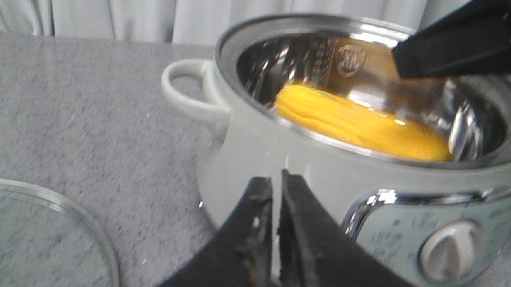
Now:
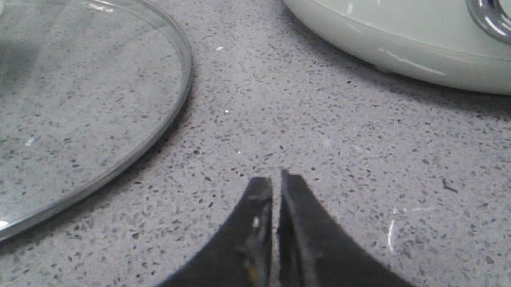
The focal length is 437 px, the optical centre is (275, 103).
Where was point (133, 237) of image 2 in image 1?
out of view
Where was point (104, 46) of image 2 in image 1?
[45, 267]
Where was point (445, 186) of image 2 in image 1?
out of view
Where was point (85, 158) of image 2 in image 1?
out of view
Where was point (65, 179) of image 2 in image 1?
out of view
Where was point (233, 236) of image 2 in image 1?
on the gripper
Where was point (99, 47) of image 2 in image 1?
[40, 269]
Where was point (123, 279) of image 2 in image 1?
out of view
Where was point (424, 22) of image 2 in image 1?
hidden
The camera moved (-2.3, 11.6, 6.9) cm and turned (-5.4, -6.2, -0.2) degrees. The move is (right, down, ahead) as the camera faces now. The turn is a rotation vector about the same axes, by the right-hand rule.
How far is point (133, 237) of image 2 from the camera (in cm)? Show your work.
Same point in image 1: out of view, so can't triangulate
Depth ≈ 15.6 cm
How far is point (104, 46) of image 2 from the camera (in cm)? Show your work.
Same point in image 1: (45, 267)
Lens distortion: small
Corrected for the turn = (45, 267) rotated by (5.4, 6.2, 0.2) degrees = (107, 214)
Parallax in y = 214 - 46 = 168 px
Pixels from centre = 214 - 103 = 111 px
Depth = (focal length * move down - pixels from centre * move ahead) / parallax = (437 * 11.6 - 111 * 6.9) / 168 = (5069.2 - 765.9) / 168 = 4303.3 / 168 = 25.6 cm
